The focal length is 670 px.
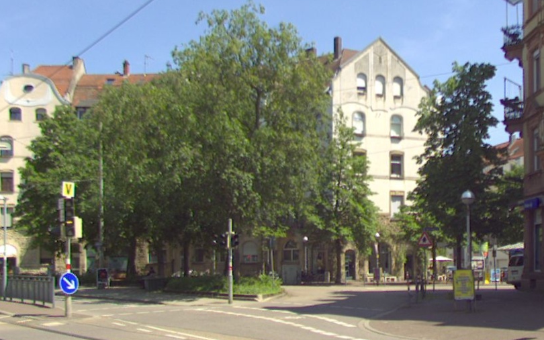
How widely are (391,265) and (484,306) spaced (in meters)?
35.6

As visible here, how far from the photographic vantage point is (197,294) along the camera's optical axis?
32.1 meters

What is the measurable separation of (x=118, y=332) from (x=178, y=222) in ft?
70.6

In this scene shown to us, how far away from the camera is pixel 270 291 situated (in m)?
31.2

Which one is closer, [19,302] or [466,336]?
[466,336]

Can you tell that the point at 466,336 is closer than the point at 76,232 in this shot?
Yes

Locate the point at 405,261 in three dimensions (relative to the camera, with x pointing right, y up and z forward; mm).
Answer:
(12637, -8329, 61853)

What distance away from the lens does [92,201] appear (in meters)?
38.0

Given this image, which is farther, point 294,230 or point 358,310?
point 294,230

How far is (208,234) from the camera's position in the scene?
3700cm

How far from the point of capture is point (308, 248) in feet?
171

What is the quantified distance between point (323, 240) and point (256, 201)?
64.4ft

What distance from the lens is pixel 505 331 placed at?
14396 millimetres

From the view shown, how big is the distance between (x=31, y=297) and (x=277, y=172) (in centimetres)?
1188

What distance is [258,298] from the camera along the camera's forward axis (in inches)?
1088

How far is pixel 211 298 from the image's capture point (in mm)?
30331

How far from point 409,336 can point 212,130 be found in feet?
64.5

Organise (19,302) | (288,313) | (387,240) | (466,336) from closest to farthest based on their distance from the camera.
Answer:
(466,336), (288,313), (19,302), (387,240)

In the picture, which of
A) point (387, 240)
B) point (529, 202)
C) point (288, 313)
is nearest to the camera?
point (288, 313)

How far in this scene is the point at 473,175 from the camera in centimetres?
2342

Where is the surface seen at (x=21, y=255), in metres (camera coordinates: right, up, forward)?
(-24.61, -8.31, 68.68)

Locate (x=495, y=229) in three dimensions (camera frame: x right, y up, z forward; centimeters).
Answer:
(821, -207, 2386)

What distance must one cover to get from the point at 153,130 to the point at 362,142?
29.2m
